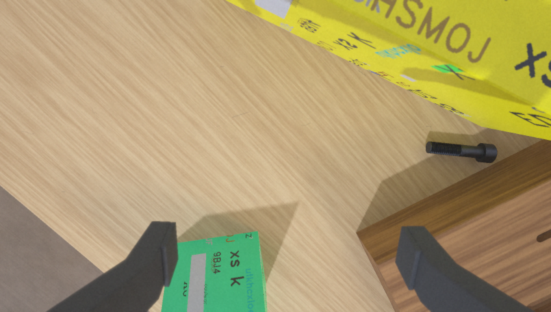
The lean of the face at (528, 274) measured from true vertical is 90°.
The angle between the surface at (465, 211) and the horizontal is 90°.
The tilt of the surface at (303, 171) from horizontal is 0°.
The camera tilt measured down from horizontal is 79°.
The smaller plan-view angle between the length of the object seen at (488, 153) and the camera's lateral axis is 6°.
